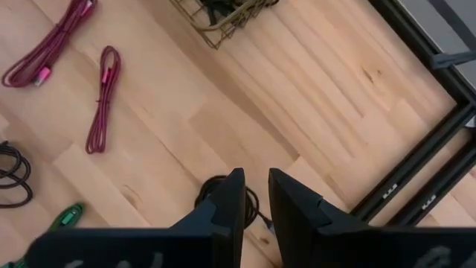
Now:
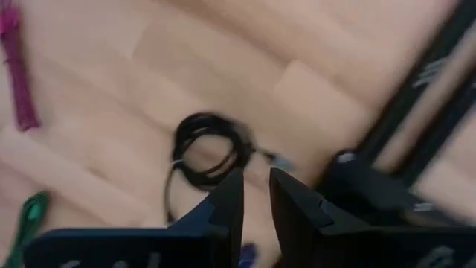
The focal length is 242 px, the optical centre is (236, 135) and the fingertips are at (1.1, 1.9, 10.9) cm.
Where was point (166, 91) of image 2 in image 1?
[204, 153]
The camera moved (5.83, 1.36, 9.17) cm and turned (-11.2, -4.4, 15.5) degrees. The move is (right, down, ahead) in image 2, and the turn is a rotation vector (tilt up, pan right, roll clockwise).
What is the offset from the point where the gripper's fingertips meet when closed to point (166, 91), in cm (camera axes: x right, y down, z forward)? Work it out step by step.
Same point in image 1: (204, 153)
Lens distortion: small
With the camera's turn undone = (204, 153) rotated by (11.2, 4.4, -15.5) degrees = (222, 112)
Parallax in x = 222 - 166 = 56 px
Pixels from centre = 222 - 236 = -14 px
Depth = (focal length · move right - pixels from centre · move ahead) / parallax = (242 · 5.83 - (-14) · 9.17) / 56 = (1410.86 - (-128.38)) / 56 = 1539.24 / 56 = 27.5 cm
Right of the camera = (x - centre x) · depth / focal length = (166 - 236) · 27.5 / 242 = -8.0 cm
Down from the camera = (y - centre y) · depth / focal length = (91 - 135) · 27.5 / 242 = -5.0 cm
Offset = (right, down, depth) - fingertips = (-8.0, -5.0, 27.5) - (1.1, 1.9, 10.9) = (-9.1, -6.9, 16.6) cm
Between the fingers? no
